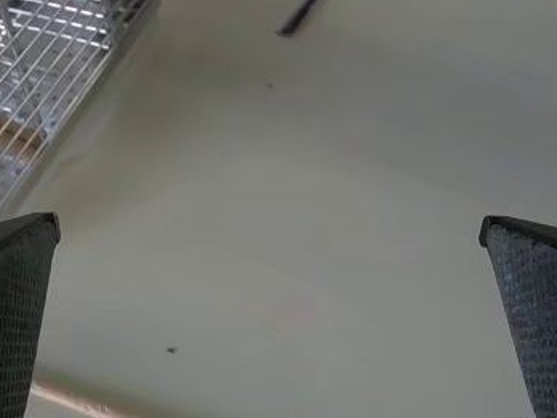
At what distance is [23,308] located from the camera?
0.08 metres

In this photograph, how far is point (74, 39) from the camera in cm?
30.7

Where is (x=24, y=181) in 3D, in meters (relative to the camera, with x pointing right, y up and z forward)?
(-0.118, 0.012, 0.285)

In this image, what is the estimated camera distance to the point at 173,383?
0.25 m

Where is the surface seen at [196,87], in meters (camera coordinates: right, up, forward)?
(-0.047, 0.068, 0.352)

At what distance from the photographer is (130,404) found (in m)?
0.24

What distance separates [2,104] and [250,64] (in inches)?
5.86

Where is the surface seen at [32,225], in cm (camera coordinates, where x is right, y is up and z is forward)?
(-3.5, -0.2, 8.9)

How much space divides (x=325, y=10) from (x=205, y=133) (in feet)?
0.41

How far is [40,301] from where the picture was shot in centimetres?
9.2

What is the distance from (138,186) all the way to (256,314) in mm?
91

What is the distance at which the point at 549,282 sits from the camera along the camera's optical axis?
3.43 inches

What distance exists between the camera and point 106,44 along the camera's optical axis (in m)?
0.34

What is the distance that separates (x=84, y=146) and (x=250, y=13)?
0.460ft

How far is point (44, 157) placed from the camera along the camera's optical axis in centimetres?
29.4

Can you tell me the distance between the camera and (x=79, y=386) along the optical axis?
244 millimetres
